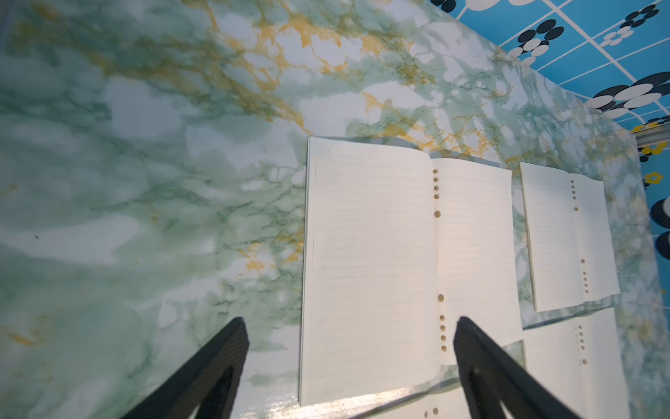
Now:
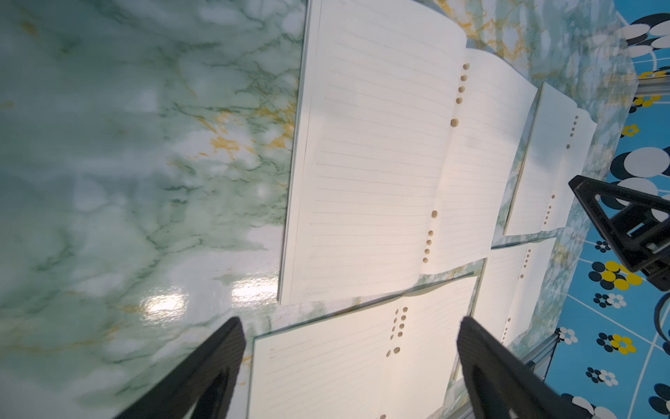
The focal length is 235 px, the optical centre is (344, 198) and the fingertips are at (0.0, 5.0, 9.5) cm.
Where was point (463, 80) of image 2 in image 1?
[435, 181]
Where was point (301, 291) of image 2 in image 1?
[319, 389]
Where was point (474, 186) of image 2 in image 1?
[476, 265]
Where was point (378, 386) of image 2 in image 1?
out of view
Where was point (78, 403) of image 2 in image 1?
out of view
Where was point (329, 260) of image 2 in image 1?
[342, 354]
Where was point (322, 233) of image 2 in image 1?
[333, 328]
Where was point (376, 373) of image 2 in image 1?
out of view
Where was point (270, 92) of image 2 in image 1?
[285, 223]
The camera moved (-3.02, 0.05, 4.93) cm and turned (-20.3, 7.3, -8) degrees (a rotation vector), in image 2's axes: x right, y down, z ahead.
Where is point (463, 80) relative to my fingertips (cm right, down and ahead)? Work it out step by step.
Same point in image 1: (435, 181)
Lens distortion: small
With the camera's turn undone = (435, 181) rotated by (20.3, -7.3, 8) degrees = (415, 106)
Parallax in x = 415 - 463 = -48 px
Pixels from centre = 415 - 344 = 71 px
Depth = (focal length * move right - pixels from centre * move ahead) / parallax = (235 * (-3.02) - 71 * 4.93) / (-48) = (-709.7 - 350.03) / (-48) = -1059.73 / (-48) = 22.1 cm
Right of the camera ≈ 11.1 cm
Down from the camera ≈ -10.3 cm
Offset = (right, down, depth) - fingertips = (11.1, -10.3, 22.1) - (0.0, 5.0, 9.5) = (11.1, -15.3, 12.6) cm
Between the fingers? no
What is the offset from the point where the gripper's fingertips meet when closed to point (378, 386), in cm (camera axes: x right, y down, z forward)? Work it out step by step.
Same point in image 1: out of view, so can't triangulate
Estimated depth ≈ 26.3 cm
Right of the camera ≈ 3.7 cm
Down from the camera ≈ 19.8 cm
Offset = (right, down, depth) - fingertips = (3.7, 19.8, 26.3) - (0.0, 5.0, 9.5) = (3.7, 14.8, 16.8) cm
Between the fingers? no
